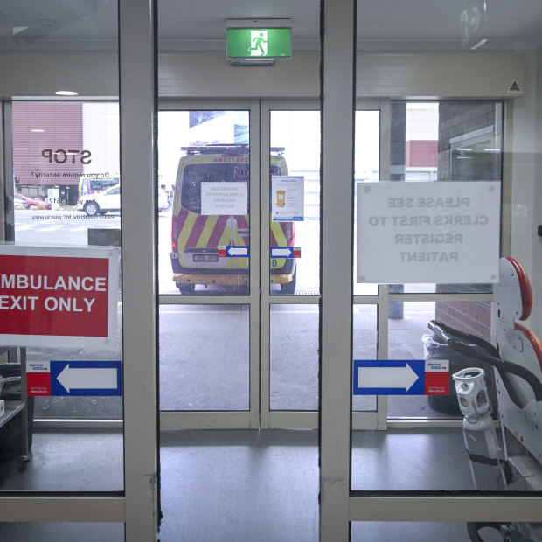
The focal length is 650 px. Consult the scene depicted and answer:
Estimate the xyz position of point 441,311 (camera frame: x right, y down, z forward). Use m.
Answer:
(0.58, 0.14, 2.22)

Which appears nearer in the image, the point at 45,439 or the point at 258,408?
the point at 45,439

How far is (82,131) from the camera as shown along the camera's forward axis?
7.09ft

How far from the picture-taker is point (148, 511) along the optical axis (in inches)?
84.7

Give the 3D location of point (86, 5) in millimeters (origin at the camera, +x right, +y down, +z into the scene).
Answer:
(-611, -877, 2141)

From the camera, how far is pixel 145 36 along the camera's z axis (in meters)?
2.04

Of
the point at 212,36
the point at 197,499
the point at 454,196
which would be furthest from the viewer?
the point at 212,36

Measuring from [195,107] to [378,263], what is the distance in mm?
2732

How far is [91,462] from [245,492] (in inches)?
62.1

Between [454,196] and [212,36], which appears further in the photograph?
[212,36]

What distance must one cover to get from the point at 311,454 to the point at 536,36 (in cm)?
288

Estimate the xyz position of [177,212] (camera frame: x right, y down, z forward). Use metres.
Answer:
(-0.66, -0.41, 4.56)

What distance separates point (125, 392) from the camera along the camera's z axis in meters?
2.15

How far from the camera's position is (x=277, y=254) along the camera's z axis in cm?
458

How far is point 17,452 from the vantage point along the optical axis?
2248 mm

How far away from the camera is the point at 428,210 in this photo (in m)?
2.09

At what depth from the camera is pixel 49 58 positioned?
2156 millimetres

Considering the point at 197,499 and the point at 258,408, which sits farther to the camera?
the point at 258,408

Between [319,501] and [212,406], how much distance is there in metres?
2.57

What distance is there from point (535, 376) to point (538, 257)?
0.43 metres

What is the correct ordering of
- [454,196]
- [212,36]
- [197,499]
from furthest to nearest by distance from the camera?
[212,36] → [197,499] → [454,196]

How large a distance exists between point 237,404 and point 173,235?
1.30 metres

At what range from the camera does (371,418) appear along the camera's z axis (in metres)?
2.16
